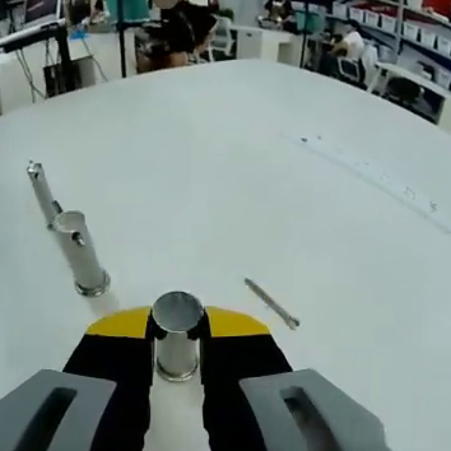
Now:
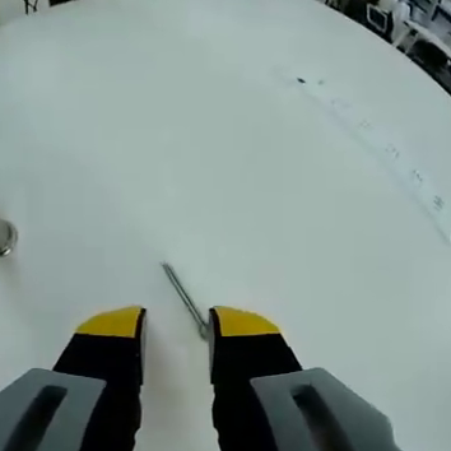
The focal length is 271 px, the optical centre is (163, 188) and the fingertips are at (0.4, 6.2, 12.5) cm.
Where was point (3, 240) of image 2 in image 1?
[100, 281]
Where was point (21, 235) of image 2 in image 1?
[111, 280]
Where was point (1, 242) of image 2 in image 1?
[98, 283]
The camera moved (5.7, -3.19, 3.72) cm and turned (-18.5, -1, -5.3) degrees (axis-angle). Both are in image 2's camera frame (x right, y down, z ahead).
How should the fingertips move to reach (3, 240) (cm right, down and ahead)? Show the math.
Match in image 1: (100, 281)
Lens distortion: too large to triangulate
Depth ≈ 14.7 cm
Right of the camera ≈ -10.1 cm
Down from the camera ≈ 3.2 cm
From the fingertips = (right, down, depth) - fingertips = (-10.1, 3.2, 14.7) - (0.4, 6.2, 12.5) = (-10.5, -3.0, 2.2) cm
Between the fingers? no
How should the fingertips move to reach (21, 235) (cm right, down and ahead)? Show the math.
Match in image 1: (111, 280)
Lens distortion: too large to triangulate
Depth ≈ 16.1 cm
Right of the camera ≈ -9.5 cm
Down from the camera ≈ 3.1 cm
From the fingertips = (right, down, depth) - fingertips = (-9.5, 3.1, 16.1) - (0.4, 6.2, 12.5) = (-9.9, -3.1, 3.6) cm
Between the fingers? no
